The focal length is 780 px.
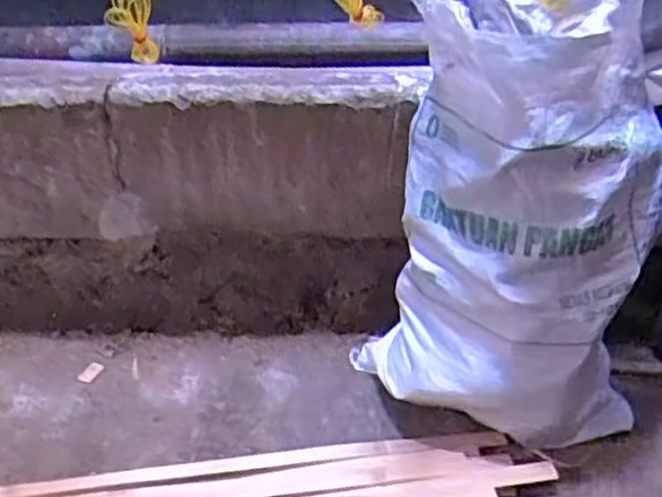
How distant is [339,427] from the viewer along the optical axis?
3.060 ft

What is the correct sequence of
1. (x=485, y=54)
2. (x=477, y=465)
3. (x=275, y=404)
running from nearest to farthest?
(x=485, y=54), (x=477, y=465), (x=275, y=404)

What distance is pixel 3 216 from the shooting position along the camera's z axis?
37.64 inches

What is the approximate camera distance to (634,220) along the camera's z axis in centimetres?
82.2

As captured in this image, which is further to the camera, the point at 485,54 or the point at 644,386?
the point at 644,386

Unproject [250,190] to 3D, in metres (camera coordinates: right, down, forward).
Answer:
(-0.100, -0.072, 0.964)

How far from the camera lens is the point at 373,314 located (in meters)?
1.054

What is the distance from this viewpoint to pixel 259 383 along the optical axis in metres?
0.985

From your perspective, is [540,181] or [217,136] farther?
[217,136]

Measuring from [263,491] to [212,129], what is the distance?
1.344 ft

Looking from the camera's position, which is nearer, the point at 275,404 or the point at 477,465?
the point at 477,465

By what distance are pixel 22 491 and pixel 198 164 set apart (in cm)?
41.4

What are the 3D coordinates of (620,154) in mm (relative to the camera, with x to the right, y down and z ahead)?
(281, -92, 784)

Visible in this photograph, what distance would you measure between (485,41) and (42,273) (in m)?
0.633

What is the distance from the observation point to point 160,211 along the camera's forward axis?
0.968m

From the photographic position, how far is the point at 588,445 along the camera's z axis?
3.009 feet

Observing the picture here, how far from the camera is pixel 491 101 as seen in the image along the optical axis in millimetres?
715

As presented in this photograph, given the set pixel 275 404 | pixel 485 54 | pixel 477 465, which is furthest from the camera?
pixel 275 404

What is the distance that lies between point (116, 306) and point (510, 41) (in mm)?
611

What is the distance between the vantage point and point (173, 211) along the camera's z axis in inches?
38.09

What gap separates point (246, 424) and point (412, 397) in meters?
0.200

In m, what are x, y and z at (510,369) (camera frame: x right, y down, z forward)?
(0.181, 0.123, 0.814)

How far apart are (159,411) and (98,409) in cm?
7.4
